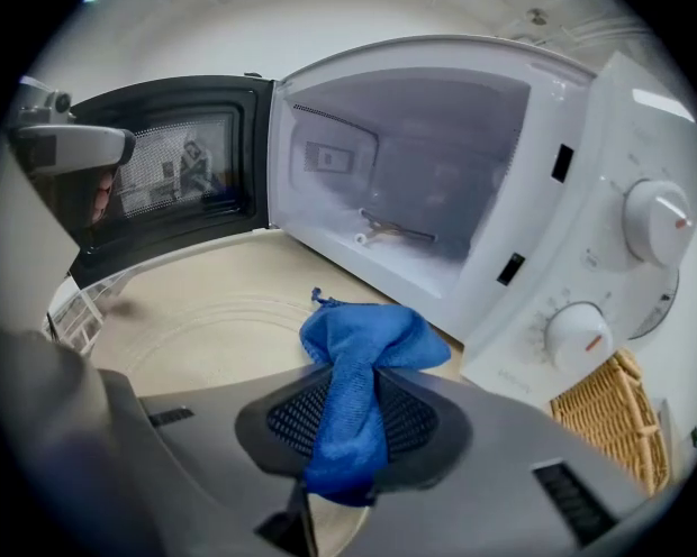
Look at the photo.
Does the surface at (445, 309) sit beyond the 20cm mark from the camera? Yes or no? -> no
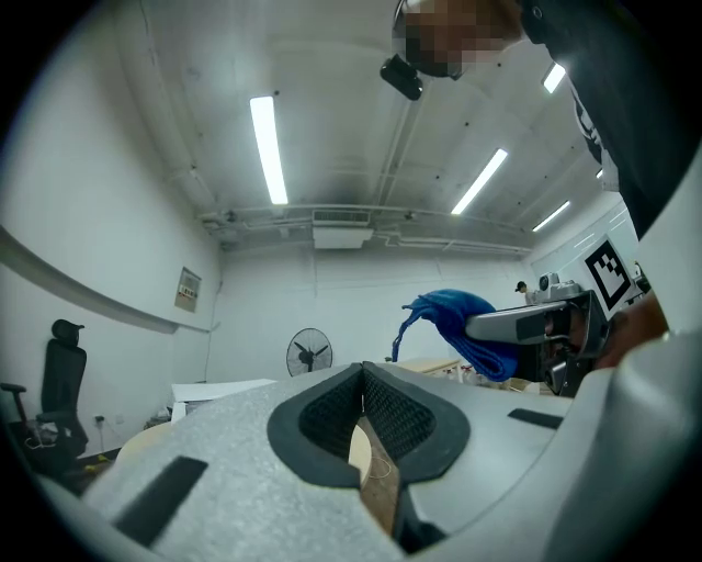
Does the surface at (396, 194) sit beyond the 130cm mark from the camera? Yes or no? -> yes
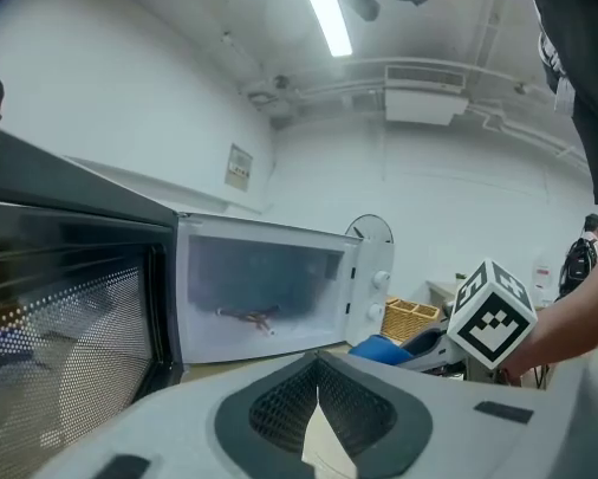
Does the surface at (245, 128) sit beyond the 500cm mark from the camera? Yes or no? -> no
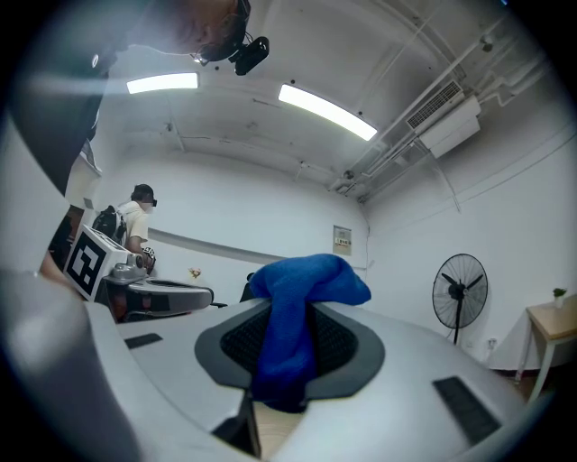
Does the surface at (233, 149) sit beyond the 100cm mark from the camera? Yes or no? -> yes
